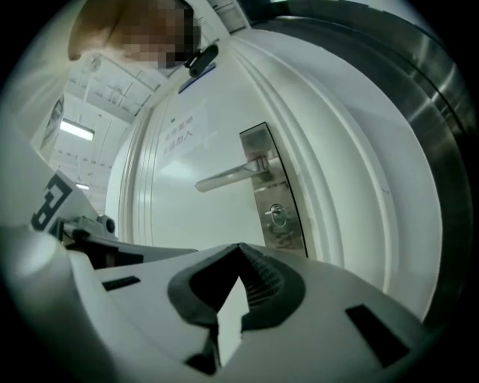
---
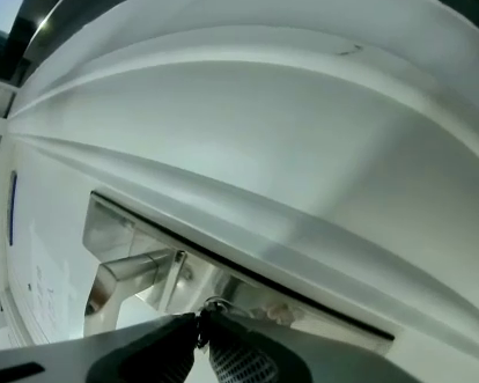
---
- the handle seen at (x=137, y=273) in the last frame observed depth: 10 centimeters
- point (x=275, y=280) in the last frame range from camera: 11 centimeters
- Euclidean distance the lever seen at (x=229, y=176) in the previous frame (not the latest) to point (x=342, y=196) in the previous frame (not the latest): 17 centimeters
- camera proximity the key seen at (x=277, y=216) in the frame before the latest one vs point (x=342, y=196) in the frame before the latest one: Point (x=342, y=196) in the frame before the latest one
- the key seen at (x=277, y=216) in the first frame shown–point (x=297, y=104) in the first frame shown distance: 21 centimeters
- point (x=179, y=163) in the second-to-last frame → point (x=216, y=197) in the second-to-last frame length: 21 centimeters
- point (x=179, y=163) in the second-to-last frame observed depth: 35 centimeters
